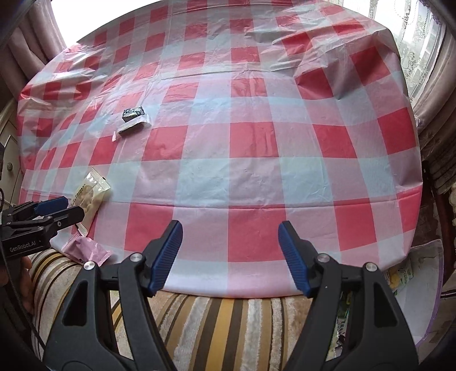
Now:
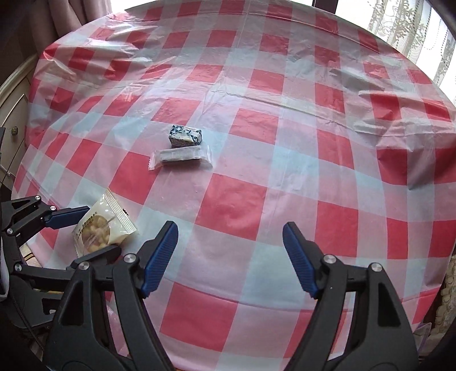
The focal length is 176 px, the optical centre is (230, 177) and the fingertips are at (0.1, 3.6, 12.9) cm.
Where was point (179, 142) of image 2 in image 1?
[128, 118]
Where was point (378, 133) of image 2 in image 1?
[293, 65]
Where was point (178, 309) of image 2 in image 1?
[134, 223]
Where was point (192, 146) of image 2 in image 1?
[136, 117]
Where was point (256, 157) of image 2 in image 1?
[181, 110]
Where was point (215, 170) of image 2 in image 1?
[153, 126]
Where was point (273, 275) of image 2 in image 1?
[198, 179]
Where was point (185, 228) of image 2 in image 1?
[136, 165]
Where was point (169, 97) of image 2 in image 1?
[122, 96]
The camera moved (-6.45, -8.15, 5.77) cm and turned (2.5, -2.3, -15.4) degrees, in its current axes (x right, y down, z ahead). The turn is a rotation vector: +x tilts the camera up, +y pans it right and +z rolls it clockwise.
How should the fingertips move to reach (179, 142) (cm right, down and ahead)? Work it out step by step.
Same point in image 1: (128, 118)
Lens distortion: too large to triangulate
Estimated depth ≈ 18.5 cm
Right of the camera ≈ -5.6 cm
Down from the camera ≈ -3.8 cm
Offset = (right, down, depth) − fingertips = (-5.6, -3.8, 18.5) − (0.1, 3.6, 12.9) = (-5.7, -7.4, 5.6) cm
Between the fingers? no
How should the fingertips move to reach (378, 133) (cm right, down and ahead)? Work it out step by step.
Same point in image 1: (293, 65)
Lens distortion: too large to triangulate
Estimated depth ≈ 20.1 cm
Right of the camera ≈ 23.7 cm
Down from the camera ≈ -7.1 cm
Offset = (right, down, depth) − fingertips = (23.7, -7.1, 20.1) − (0.1, 3.6, 12.9) = (23.6, -10.7, 7.2) cm
Between the fingers? no
